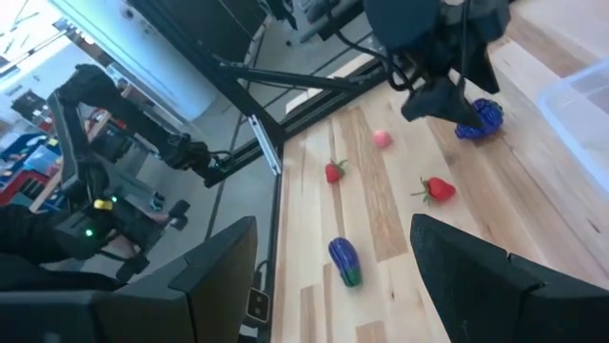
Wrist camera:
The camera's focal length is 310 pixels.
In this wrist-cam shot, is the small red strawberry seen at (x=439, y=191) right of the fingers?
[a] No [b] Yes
[b]

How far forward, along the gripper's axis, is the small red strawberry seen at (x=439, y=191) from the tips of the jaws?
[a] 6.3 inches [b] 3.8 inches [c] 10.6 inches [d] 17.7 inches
[c]

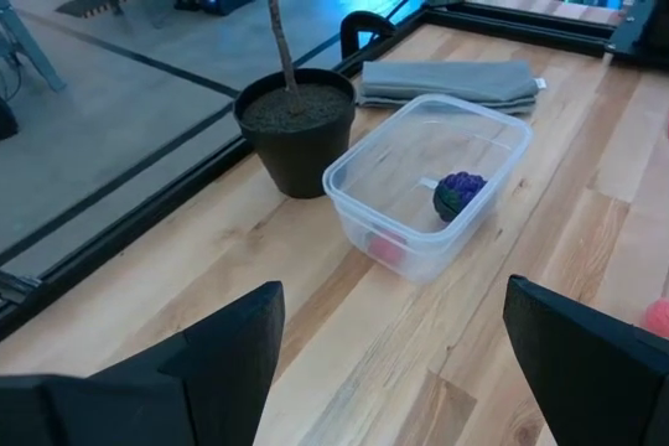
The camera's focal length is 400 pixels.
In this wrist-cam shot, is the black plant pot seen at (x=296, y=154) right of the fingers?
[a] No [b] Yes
[a]

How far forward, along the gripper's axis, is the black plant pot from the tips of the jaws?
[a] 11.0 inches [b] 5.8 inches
[a]

